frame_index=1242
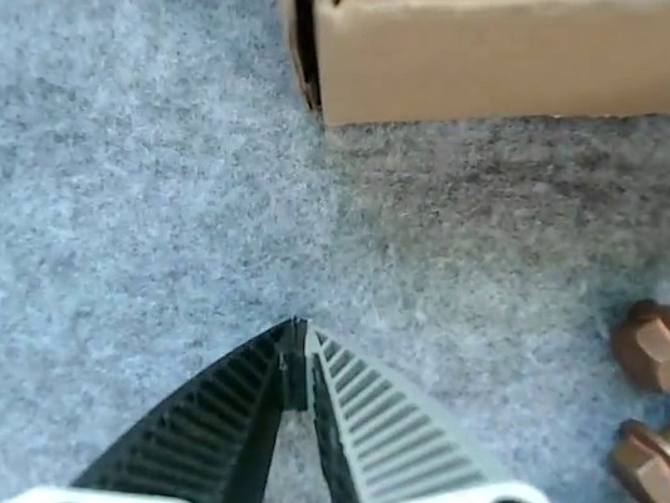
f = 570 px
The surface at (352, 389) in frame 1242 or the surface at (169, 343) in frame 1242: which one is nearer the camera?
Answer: The surface at (352, 389) in frame 1242.
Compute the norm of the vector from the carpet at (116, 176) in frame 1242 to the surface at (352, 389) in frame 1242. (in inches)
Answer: Around 2.7in.
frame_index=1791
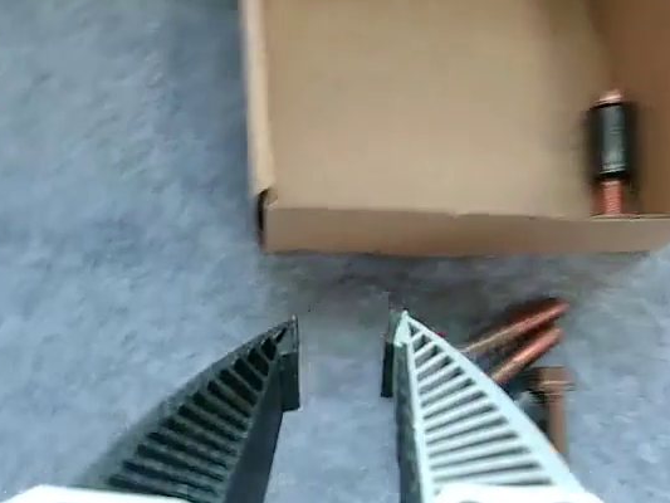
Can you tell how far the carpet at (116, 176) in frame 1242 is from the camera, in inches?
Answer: Around 4.9in.
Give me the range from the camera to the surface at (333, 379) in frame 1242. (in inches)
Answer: Around 4.1in.
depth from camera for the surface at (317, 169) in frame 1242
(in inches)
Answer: Around 4.9in.
